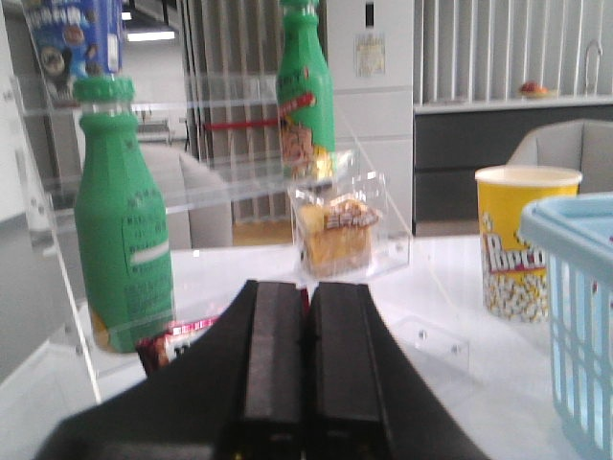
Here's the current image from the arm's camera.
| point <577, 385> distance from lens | 366mm. |
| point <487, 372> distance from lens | 490mm. |
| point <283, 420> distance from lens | 71mm. |
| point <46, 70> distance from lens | 445mm. |
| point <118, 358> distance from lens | 360mm. |
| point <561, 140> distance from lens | 1618mm. |
